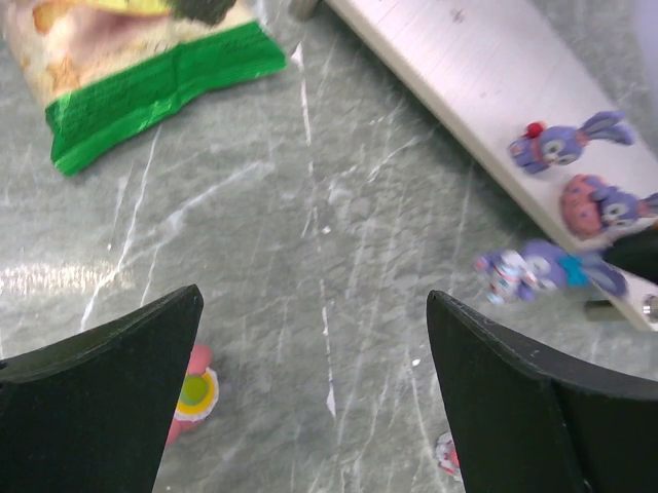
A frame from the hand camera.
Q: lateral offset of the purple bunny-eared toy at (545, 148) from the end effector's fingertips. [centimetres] 18.5 centimetres to the right
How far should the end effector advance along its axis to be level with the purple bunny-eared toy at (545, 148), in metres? 0.199 metres
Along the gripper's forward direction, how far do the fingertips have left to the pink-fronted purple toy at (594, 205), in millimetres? 177 millimetres
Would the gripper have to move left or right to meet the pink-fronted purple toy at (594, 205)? Right
